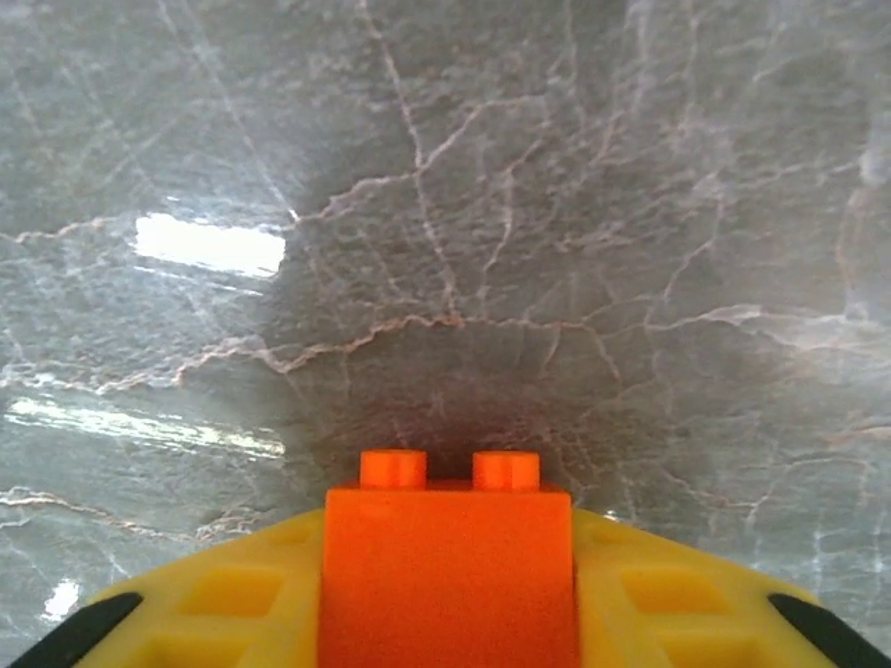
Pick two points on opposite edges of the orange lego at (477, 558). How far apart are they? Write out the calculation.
Physical size ≈ 3.2 cm
Opposite edges: (323, 558), (572, 558)
Apparent size = 572 - 323 = 249 px
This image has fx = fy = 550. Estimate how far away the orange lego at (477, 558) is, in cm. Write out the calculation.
Depth = focal length * physical size / apparent size = 550 * 3.2 / 249 = 7.1 cm
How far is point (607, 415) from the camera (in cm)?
7.9
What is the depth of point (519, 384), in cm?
7.7
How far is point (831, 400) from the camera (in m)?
0.07
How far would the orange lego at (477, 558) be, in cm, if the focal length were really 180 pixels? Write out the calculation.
Depth = focal length * physical size / apparent size = 180 * 3.2 / 249 = 2.3 cm
